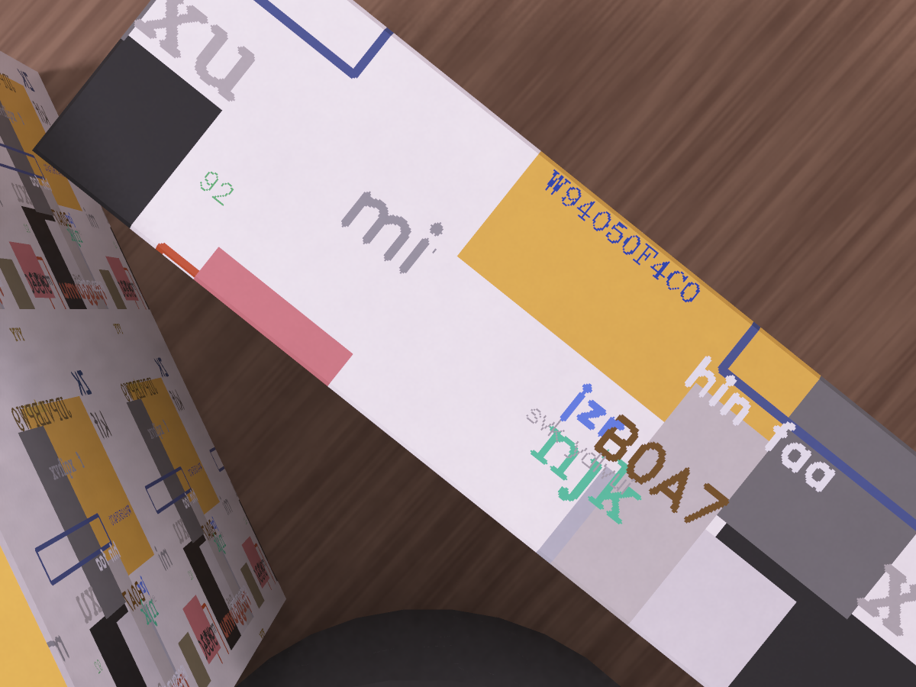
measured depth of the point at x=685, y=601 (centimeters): 28.0
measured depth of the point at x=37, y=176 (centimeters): 37.7
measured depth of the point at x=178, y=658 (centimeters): 30.6
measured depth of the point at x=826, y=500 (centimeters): 28.0
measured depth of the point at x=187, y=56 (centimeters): 27.8
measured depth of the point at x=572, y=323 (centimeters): 27.9
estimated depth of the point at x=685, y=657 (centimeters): 28.0
